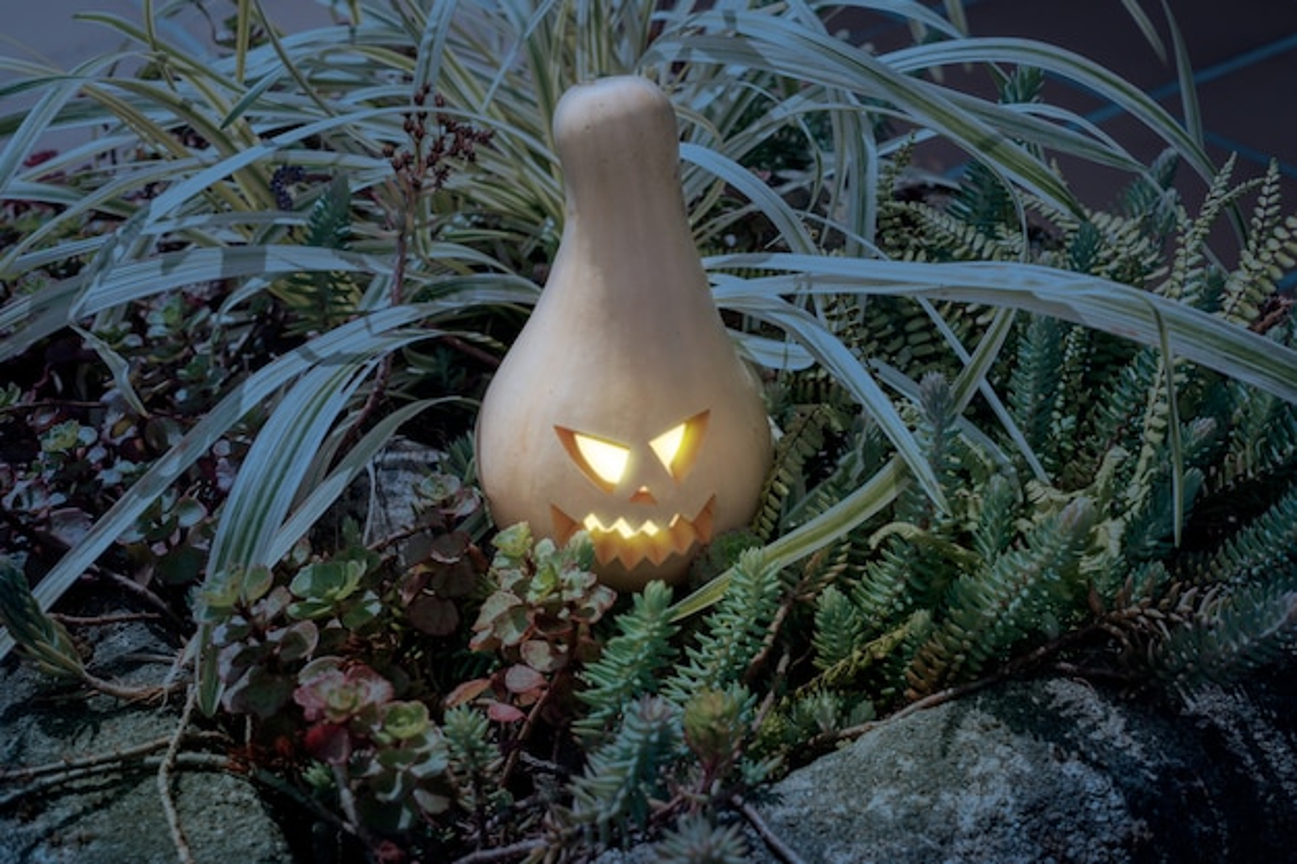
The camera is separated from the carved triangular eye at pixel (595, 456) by 91.9 cm.
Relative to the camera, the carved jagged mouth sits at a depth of 92.5 cm.
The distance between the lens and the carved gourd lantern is 89.5 cm.
